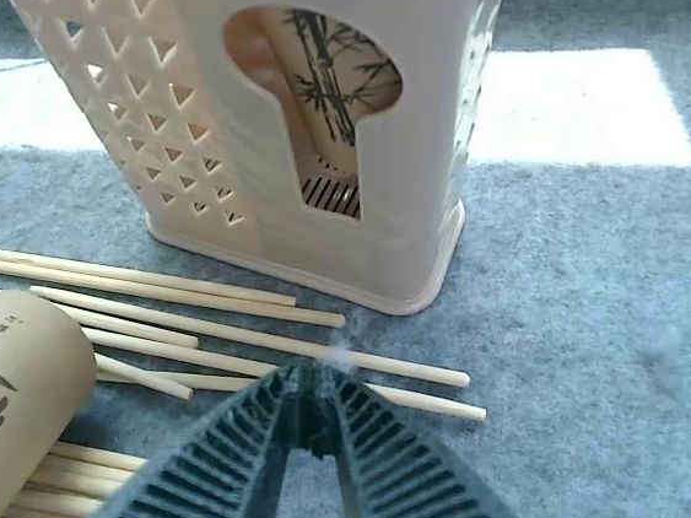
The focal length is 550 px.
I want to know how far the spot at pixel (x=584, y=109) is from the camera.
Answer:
29.5cm.
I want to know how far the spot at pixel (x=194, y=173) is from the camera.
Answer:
20.7cm.
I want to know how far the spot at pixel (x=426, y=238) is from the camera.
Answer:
19.7cm.
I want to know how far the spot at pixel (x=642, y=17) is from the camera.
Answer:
33.6cm.
